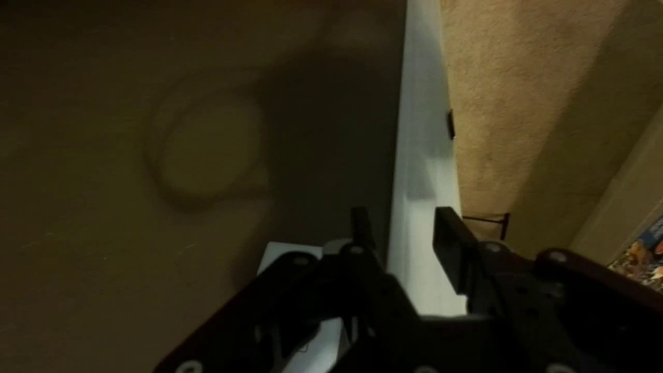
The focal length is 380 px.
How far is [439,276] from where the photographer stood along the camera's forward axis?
29.9 centimetres

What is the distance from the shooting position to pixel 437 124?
1.361 ft

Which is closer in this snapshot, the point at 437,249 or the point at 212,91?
the point at 437,249

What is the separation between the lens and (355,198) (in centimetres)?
34.9

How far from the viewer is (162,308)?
0.980 feet

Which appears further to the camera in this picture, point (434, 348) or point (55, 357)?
point (55, 357)

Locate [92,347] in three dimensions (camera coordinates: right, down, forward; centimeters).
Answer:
(-17.9, 11.9, 28.4)

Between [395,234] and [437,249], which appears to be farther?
[395,234]

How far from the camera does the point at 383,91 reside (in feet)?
1.41

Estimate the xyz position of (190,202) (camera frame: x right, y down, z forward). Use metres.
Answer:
(-0.134, 0.014, 0.355)

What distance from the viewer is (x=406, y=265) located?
30.2cm

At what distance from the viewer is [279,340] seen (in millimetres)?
103

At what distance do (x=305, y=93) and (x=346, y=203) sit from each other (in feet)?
0.51

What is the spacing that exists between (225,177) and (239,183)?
1.8cm

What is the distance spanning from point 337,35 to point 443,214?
15.77 inches

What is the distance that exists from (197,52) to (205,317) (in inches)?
13.48

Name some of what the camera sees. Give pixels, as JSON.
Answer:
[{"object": "switch plate", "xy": [317, 346]}]

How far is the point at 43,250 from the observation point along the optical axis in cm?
33.5
